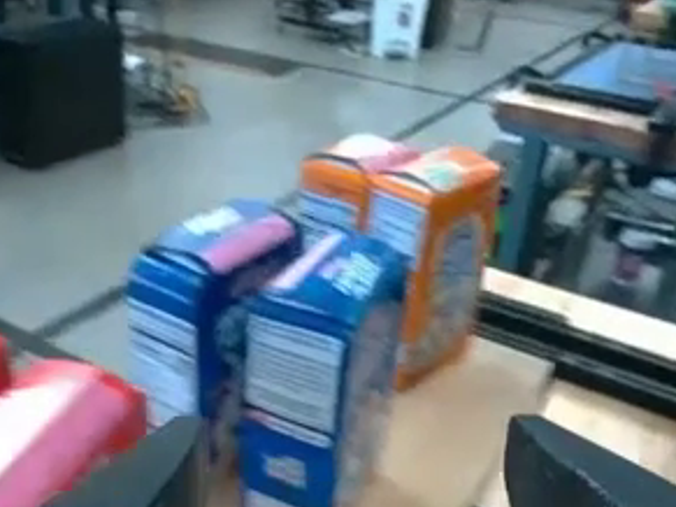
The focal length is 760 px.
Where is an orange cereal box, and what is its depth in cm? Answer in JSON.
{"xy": [338, 170], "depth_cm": 41.1}
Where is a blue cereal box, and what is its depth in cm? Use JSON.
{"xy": [198, 270], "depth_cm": 29.5}
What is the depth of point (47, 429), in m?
0.202
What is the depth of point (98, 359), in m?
2.188
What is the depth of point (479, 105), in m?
4.852
